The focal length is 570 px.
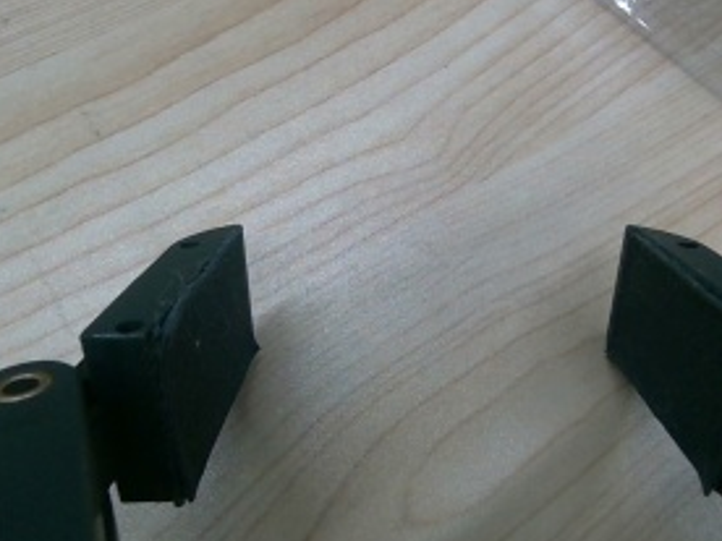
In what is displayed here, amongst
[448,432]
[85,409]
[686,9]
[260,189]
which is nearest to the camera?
[85,409]

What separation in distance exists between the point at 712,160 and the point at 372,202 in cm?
7.5

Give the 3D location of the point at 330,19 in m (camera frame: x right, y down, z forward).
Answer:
(-0.007, -0.062, 0.143)

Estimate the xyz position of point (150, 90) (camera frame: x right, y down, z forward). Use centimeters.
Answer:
(-4.8, -4.1, 13.4)

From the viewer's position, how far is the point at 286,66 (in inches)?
5.34

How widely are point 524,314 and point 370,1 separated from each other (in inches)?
3.58

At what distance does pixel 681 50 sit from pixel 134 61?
13.1 centimetres

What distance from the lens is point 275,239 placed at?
11.4cm

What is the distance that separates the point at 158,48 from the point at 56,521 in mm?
120

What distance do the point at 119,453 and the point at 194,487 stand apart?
0.011m

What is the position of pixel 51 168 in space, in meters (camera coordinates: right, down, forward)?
(-0.065, -0.021, 0.124)

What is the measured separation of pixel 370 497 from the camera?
9.1cm

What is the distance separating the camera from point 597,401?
97 mm

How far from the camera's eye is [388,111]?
0.422ft

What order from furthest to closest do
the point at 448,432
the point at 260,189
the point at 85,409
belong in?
the point at 260,189 > the point at 448,432 > the point at 85,409

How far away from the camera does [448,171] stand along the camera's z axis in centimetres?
12.0

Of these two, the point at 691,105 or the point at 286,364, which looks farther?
the point at 691,105

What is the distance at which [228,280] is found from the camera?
0.281ft

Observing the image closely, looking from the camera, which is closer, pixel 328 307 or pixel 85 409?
pixel 85 409

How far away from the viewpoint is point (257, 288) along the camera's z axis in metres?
0.110

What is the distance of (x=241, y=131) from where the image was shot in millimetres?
127

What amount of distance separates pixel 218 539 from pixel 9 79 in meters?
0.114

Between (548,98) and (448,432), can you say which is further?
(548,98)
